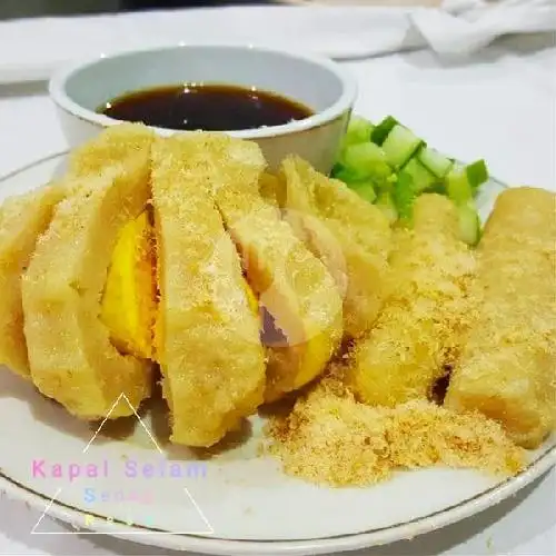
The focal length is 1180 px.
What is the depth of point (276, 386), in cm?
30.0
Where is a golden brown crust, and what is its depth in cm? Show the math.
Pixel: (201, 303)
Endpoints: (179, 138), (217, 440)
Size in pixels = sqrt((217 - 179)**2 + (440 - 138)**2) = 304 px
Actual size ~ 7.4 cm
Depth = focal length * actual size / size in pixels = 1180 * 7.4 / 304 = 28.7 cm
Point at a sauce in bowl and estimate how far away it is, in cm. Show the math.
Pixel: (205, 108)
Endpoints: (100, 108), (311, 110)
Size in pixels = sqrt((311 - 100)**2 + (110 - 108)**2) = 211 px
Actual size ~ 7.0 cm
Depth = focal length * actual size / size in pixels = 1180 * 7.0 / 211 = 39.1 cm
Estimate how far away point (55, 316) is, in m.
0.28
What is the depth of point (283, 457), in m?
0.29
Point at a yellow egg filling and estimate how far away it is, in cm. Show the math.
Pixel: (131, 289)
Endpoints: (129, 354), (144, 211)
Size in pixels = sqrt((144 - 129)**2 + (354 - 211)**2) = 144 px
Actual size ~ 3.6 cm
Depth = focal length * actual size / size in pixels = 1180 * 3.6 / 144 = 29.5 cm
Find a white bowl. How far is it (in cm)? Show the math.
Pixel: (216, 68)
Endpoints: (51, 79), (354, 101)
Size in pixels = sqrt((354 - 51)**2 + (101 - 79)**2) = 304 px
Actual size ~ 10.1 cm
Depth = focal length * actual size / size in pixels = 1180 * 10.1 / 304 = 39.2 cm
